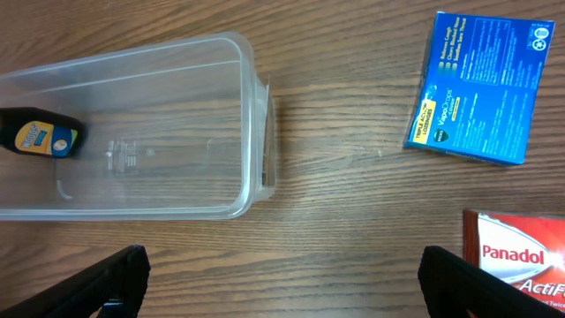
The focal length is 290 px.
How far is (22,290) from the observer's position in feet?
1.178

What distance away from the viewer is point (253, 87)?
202 mm

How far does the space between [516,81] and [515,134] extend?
0.041 meters

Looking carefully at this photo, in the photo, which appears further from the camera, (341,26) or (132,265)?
(341,26)

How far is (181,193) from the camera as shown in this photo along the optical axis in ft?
1.032

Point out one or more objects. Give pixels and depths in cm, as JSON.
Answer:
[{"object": "blue box", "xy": [482, 88], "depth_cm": 21.9}, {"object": "red Panadol box", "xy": [522, 256], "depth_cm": 20.1}, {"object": "container", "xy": [159, 140], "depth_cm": 32.9}]

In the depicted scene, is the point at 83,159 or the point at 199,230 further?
the point at 83,159

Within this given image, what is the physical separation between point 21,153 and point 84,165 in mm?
62

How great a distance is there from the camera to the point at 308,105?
28.8 centimetres

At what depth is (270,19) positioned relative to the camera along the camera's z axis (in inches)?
12.20

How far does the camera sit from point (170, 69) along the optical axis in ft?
0.831

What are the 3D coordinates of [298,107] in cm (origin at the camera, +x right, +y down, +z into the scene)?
(1.9, -5.1, 29.0)

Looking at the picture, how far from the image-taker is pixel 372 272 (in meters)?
0.255

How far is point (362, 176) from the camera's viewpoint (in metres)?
0.266

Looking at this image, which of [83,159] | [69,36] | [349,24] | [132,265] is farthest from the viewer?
[69,36]

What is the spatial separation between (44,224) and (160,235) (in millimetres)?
174

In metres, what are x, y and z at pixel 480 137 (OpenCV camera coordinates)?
(0.153, -0.016, 0.217)

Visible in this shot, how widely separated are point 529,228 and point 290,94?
0.222 m
